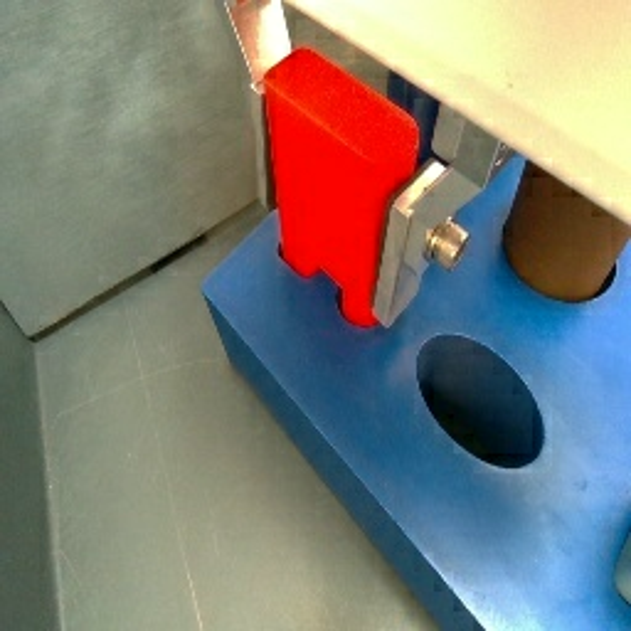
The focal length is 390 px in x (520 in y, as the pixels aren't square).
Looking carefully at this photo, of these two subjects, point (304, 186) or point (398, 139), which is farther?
point (304, 186)

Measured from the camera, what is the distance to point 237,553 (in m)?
0.17

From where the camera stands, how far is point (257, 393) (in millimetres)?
195

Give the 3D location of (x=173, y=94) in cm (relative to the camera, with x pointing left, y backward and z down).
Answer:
(8.2, -23.4, -10.2)

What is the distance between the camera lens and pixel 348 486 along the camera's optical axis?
0.464 ft

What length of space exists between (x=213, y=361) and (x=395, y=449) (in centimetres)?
11.6

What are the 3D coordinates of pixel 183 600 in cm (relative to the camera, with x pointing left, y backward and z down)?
(5.2, -15.9, 8.8)

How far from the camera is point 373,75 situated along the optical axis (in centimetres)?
27.0

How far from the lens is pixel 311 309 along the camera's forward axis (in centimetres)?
15.9

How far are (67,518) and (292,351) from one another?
4.97 inches

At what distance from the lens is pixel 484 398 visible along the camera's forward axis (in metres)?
0.16

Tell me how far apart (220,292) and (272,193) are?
0.138ft

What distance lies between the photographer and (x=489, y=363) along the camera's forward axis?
145 millimetres

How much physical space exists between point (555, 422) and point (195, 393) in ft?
0.53

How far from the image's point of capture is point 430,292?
0.516 ft

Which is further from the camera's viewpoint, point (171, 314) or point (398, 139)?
point (171, 314)

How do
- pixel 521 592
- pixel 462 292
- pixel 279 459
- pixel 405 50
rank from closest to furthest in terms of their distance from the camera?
pixel 405 50
pixel 521 592
pixel 462 292
pixel 279 459

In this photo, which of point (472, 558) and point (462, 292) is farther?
point (462, 292)

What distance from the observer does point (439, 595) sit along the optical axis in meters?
0.12

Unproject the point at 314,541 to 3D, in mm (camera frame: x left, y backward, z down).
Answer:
(-3, -165, 72)

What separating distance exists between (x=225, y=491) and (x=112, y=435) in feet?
0.22

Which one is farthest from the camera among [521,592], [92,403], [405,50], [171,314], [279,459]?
[171,314]

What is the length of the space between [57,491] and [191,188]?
0.14 m
